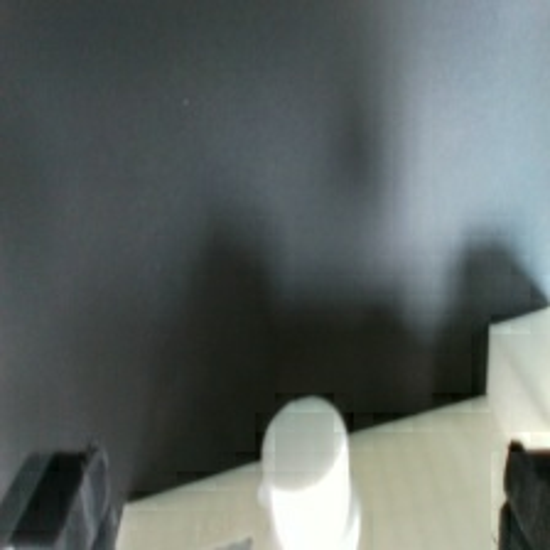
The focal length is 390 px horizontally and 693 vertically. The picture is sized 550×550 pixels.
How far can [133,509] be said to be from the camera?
0.13 metres

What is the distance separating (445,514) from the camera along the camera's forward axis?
0.10 meters

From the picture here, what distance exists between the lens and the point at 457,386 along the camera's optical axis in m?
0.12

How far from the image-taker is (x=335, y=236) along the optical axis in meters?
0.11

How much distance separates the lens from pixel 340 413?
0.13m

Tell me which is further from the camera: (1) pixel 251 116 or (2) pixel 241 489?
(2) pixel 241 489

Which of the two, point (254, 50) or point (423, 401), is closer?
point (254, 50)

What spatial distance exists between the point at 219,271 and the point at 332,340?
36 mm

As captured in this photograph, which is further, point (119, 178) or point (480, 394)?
point (480, 394)

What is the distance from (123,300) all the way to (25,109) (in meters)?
0.04

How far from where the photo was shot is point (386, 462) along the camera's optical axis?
119 mm

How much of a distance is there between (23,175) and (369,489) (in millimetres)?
107

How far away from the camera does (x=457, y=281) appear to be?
117 millimetres

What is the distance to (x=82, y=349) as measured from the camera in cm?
11.5

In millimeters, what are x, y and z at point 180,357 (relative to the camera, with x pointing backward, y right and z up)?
(-117, -30, -15)

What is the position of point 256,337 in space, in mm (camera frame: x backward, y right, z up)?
(-117, -7, -11)

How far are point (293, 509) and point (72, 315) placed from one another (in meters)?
0.07

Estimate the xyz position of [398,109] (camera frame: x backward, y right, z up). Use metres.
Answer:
(-0.104, 0.032, 0.024)

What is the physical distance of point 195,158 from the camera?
103mm

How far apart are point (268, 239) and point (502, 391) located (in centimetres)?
7.4

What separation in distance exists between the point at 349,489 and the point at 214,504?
49 mm
